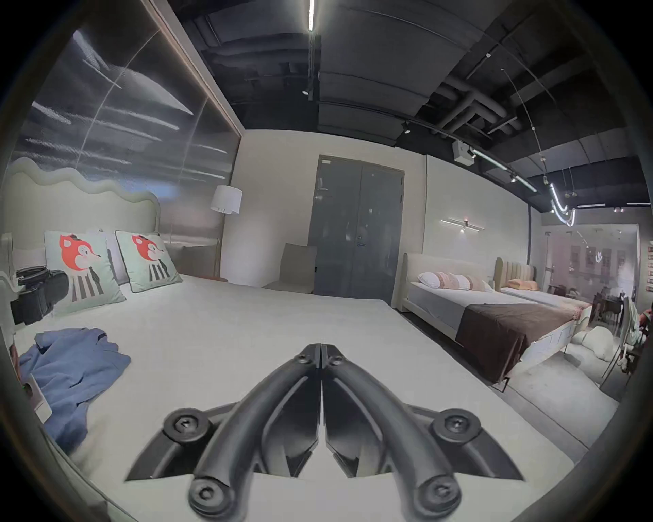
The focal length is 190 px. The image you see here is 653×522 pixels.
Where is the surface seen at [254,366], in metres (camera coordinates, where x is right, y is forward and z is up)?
(-0.190, 0.440, -0.277)

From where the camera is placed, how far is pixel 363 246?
2939 mm

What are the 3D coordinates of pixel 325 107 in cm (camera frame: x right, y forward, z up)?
(-0.7, 212.7, 213.5)

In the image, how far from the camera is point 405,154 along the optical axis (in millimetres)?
2876

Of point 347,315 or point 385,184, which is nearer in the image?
point 347,315

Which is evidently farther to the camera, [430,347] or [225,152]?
[225,152]

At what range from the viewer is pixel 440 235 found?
117.09 inches

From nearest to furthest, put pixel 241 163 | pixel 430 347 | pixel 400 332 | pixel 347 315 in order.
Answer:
pixel 430 347 < pixel 400 332 < pixel 347 315 < pixel 241 163

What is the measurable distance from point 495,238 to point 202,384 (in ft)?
15.81

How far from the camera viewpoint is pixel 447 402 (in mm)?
330

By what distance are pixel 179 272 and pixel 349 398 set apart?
239.7 centimetres

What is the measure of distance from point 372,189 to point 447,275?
1.75 m

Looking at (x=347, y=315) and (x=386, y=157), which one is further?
(x=386, y=157)

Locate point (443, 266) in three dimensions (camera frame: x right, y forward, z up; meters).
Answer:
(1.900, 2.784, -0.079)

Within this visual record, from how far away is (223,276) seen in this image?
2719 mm

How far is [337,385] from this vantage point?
0.08m

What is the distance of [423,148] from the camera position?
2.89m

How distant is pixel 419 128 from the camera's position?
9.368 feet

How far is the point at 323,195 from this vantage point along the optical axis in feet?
9.29

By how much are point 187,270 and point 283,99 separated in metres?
3.23

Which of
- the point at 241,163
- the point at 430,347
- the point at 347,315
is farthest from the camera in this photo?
the point at 241,163

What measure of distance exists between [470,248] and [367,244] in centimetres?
213.1

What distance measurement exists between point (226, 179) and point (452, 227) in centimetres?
391.3
